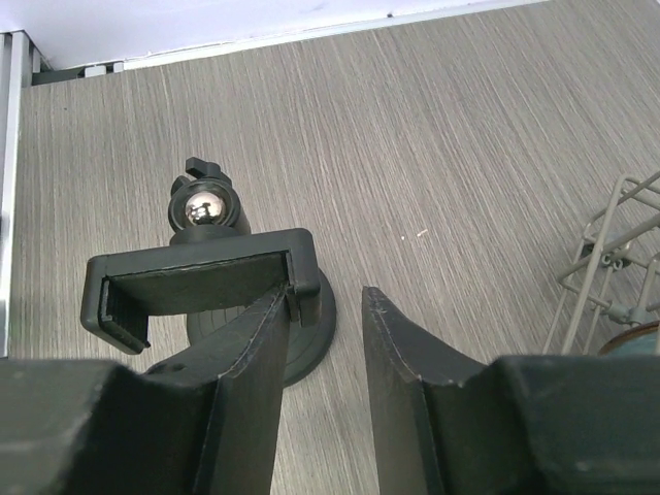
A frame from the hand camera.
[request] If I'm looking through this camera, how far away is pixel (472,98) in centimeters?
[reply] 40.0 centimetres.
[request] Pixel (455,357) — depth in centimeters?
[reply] 8.1 centimetres.
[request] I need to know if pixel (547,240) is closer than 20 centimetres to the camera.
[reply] No.
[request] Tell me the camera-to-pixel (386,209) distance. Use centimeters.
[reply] 35.0 centimetres.
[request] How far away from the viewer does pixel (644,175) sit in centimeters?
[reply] 37.0 centimetres.
